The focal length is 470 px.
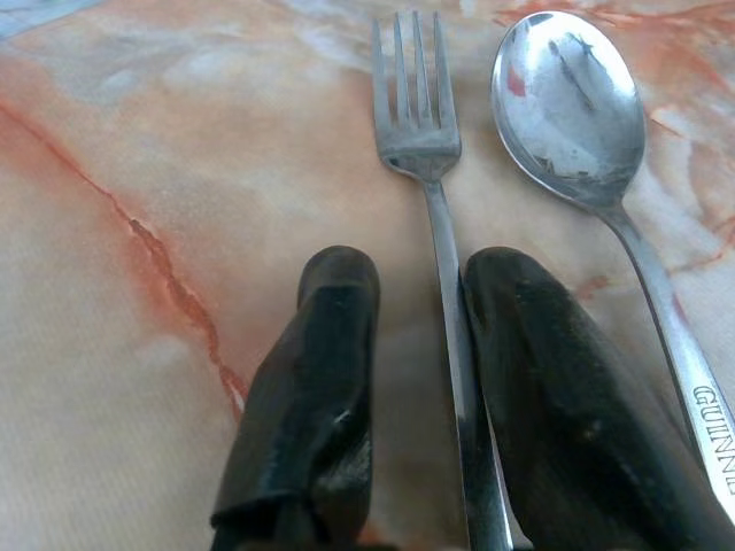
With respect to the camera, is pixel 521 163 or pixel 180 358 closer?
pixel 180 358

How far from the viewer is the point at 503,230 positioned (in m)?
0.117

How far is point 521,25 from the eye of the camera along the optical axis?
5.47 inches

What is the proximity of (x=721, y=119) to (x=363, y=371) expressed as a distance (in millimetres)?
136

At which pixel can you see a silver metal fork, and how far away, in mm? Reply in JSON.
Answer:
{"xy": [427, 150], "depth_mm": 120}

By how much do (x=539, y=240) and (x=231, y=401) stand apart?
0.085 meters

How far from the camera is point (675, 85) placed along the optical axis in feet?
0.455

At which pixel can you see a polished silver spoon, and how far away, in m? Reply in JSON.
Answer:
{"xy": [570, 105], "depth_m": 0.130}

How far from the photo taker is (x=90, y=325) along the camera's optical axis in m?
0.100

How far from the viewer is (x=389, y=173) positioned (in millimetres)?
123

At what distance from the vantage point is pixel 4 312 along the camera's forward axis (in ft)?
0.329

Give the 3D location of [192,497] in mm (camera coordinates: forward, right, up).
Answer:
(82, -31, -40)

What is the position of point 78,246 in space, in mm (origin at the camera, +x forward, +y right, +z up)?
(109, -68, 6)

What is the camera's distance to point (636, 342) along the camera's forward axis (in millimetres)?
106

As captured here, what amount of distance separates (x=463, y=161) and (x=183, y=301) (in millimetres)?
78

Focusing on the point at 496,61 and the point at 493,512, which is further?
the point at 496,61

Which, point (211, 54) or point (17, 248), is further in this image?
point (211, 54)

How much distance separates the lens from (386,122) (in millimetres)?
126

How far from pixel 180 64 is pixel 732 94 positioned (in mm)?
166
